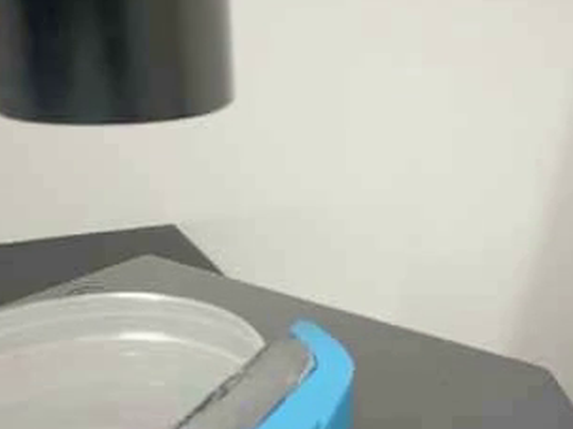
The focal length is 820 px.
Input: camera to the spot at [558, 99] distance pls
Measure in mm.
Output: 310 millimeters.
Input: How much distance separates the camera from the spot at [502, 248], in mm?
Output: Maybe 345 millimeters.
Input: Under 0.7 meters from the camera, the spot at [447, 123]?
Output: yes
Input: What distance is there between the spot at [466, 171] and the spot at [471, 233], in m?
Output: Around 0.028 meters.
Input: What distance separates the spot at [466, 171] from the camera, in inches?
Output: It's roughly 13.8 inches from the lens.
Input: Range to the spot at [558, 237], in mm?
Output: Maybe 322 millimeters.
